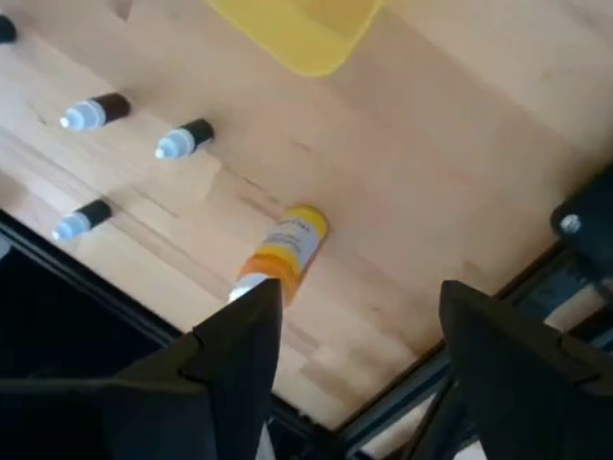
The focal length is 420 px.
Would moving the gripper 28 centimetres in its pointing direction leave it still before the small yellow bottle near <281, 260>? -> No
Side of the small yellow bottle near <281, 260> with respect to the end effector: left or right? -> left
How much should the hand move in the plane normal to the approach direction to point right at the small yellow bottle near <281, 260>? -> 3.6 centimetres left / 4.4 centimetres down
